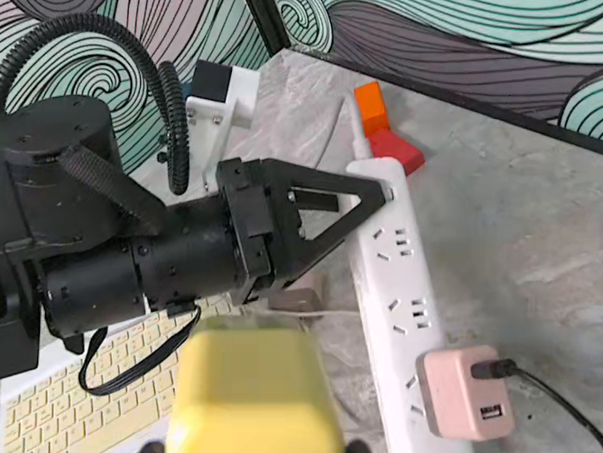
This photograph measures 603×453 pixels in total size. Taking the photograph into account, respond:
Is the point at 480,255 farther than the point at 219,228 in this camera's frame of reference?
Yes

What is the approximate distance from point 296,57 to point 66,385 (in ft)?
1.61

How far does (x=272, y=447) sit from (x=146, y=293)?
0.840 ft

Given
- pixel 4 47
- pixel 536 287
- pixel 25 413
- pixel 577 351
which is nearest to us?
pixel 577 351

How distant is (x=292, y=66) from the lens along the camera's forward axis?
77.4 cm

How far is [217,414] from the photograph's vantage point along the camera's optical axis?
0.09m

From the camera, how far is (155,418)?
479mm

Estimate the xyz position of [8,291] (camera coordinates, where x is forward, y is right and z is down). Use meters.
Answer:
(0.295, -0.160, 0.032)

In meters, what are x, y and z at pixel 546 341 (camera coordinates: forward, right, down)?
(0.410, 0.162, 0.069)

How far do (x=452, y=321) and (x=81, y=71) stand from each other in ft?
1.80

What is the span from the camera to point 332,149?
640mm

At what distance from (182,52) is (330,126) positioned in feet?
0.90

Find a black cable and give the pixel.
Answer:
(600,439)

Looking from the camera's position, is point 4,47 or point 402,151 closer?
point 402,151

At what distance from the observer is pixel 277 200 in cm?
33.1

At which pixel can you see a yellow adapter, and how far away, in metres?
(249, 386), 0.091 metres

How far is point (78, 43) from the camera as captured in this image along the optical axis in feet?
2.26

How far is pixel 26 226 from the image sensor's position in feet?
0.92

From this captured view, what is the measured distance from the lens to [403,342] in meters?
0.34
